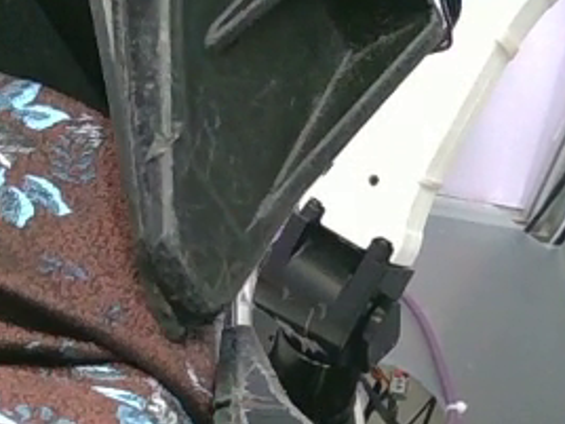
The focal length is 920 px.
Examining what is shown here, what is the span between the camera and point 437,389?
668 millimetres

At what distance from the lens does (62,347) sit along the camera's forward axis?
92 millimetres

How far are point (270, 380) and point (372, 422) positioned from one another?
524mm

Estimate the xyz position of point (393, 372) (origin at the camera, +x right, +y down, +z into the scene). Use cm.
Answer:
(8.0, 11.7, 67.0)

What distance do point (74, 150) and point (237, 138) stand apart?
0.021m

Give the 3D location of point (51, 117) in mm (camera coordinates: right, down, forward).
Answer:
(-30, -12, 116)

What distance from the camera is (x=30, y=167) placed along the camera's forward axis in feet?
0.354

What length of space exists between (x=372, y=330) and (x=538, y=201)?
0.393 metres

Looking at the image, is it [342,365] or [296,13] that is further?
[342,365]

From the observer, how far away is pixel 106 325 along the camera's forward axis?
0.096 meters

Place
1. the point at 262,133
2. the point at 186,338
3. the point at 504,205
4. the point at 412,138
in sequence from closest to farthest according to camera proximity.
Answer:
the point at 186,338 → the point at 262,133 → the point at 412,138 → the point at 504,205

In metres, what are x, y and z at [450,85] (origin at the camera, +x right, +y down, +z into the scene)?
(0.091, -0.069, 0.507)

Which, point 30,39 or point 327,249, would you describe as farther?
point 327,249

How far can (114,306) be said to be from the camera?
9.9cm

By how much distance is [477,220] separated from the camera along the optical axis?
2.857 feet

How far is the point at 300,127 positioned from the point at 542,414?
589 mm

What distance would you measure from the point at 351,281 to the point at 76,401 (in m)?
0.433

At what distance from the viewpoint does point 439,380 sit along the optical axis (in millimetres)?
674

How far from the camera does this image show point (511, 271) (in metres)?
0.812

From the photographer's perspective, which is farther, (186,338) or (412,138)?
(412,138)

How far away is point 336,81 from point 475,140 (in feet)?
2.387

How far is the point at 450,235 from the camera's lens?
837 mm

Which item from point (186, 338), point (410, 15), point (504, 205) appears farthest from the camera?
point (504, 205)
